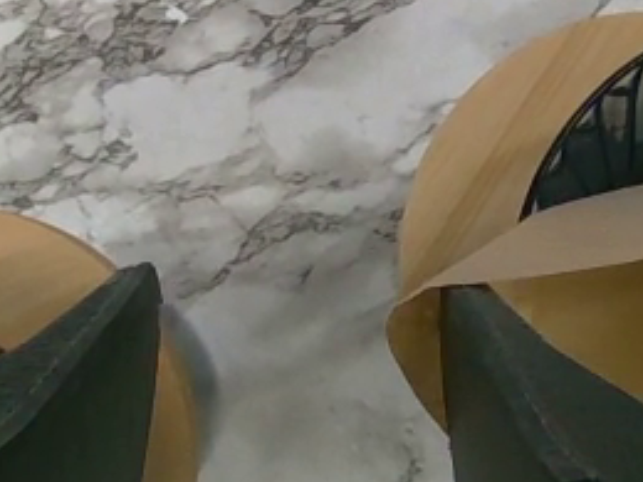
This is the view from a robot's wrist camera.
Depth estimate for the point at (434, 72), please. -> 14.6 inches.
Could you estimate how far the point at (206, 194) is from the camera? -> 14.7 inches.
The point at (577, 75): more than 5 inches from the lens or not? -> Yes.
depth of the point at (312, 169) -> 14.6 inches.
